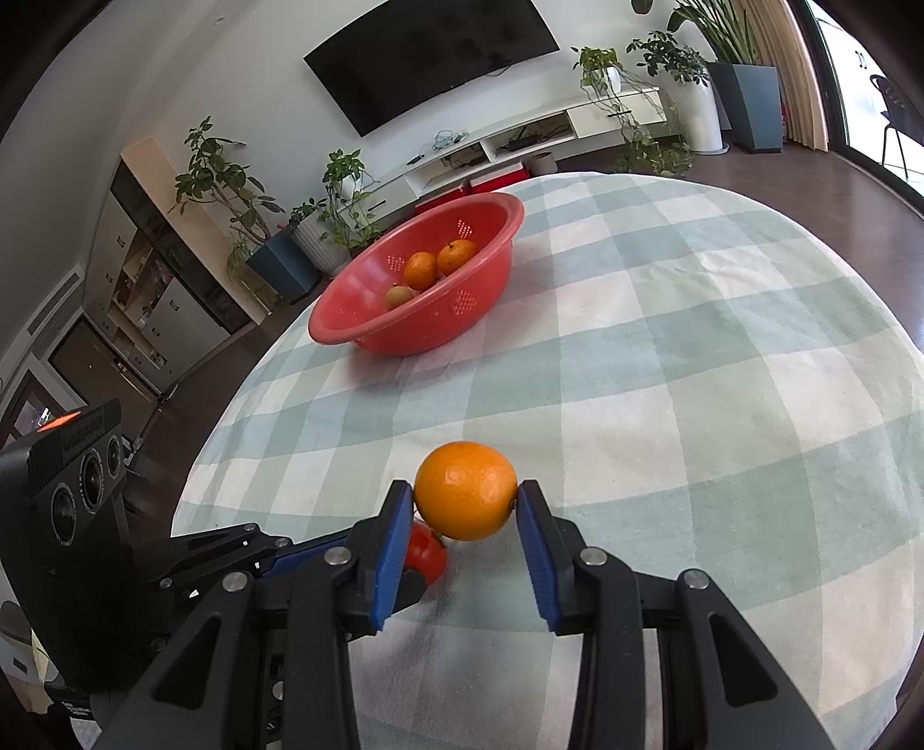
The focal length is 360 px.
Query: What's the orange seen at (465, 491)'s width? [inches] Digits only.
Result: 1.4
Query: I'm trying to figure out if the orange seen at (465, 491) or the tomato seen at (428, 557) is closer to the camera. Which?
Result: orange
